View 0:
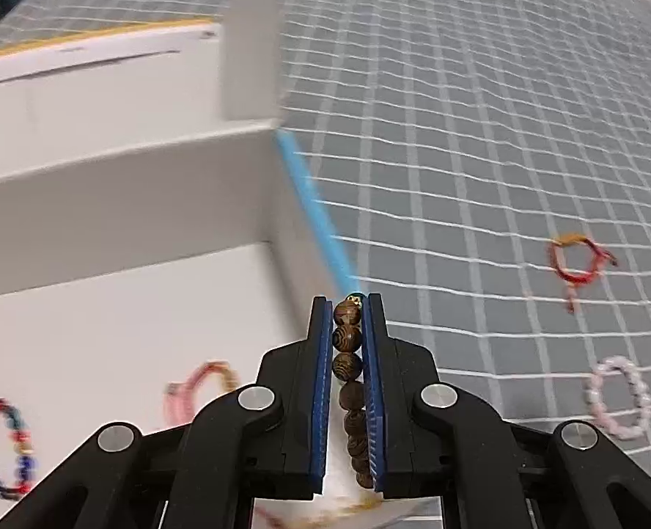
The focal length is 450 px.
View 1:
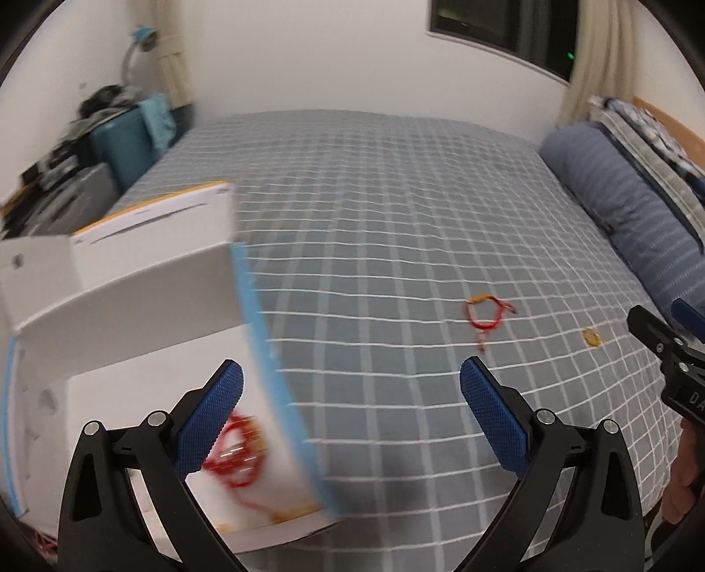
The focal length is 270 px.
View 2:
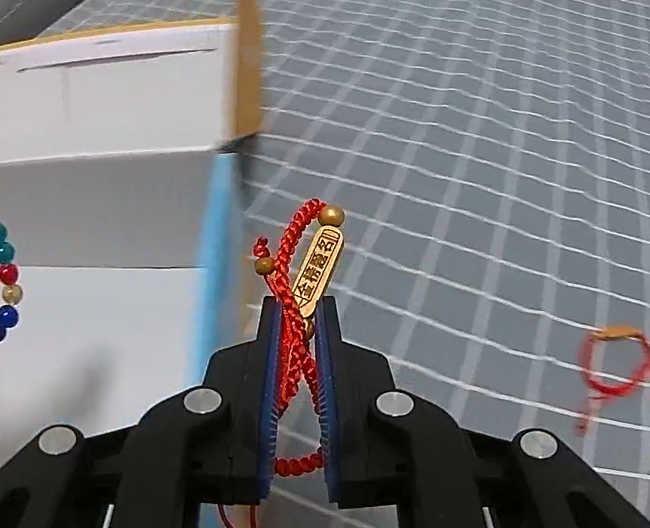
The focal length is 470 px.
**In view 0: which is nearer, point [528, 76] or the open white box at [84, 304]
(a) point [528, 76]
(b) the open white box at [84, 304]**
b

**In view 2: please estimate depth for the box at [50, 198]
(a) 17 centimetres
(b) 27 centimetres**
b

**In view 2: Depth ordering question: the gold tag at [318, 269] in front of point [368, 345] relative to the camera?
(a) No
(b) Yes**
b

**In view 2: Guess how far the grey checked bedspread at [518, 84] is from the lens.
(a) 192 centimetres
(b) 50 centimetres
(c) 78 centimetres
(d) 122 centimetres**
b

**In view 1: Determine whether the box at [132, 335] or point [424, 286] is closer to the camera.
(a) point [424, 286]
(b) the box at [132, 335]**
b

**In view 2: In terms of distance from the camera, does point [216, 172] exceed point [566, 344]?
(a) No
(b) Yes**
a

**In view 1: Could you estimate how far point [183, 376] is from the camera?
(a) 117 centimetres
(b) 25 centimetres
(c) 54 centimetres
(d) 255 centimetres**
b

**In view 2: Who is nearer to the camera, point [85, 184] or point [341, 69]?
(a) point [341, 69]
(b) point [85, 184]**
b

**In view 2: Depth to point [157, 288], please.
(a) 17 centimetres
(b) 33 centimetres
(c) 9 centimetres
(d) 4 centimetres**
b

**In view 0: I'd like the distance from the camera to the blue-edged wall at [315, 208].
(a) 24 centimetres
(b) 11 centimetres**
a

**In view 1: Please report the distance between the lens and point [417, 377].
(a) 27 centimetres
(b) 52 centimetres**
a

